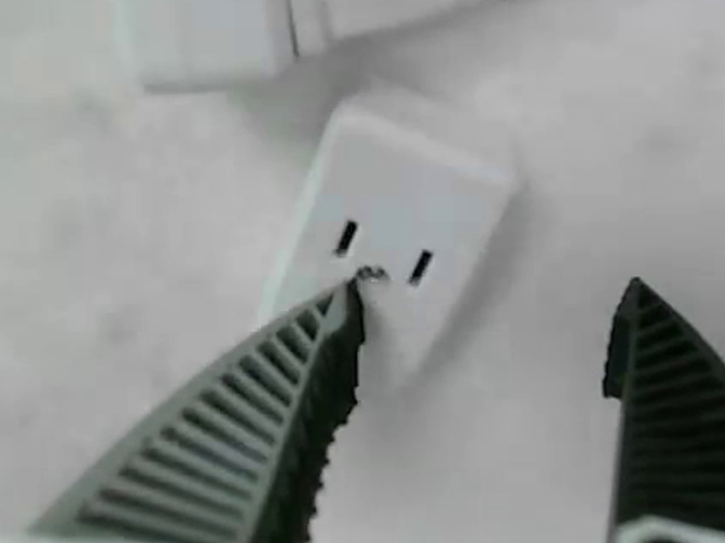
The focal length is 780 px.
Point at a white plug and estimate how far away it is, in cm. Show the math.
Pixel: (411, 184)
Endpoints: (303, 195), (471, 277)
Span in the image = sqrt((471 - 303)^2 + (277 - 195)^2) = 187 px
Physical span ≈ 3.2 cm
Depth = focal length * physical span / span in the image = 780 * 3.2 / 187 = 13.3 cm
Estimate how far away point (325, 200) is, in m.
0.12
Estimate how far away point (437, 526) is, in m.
0.16
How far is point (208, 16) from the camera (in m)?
0.10
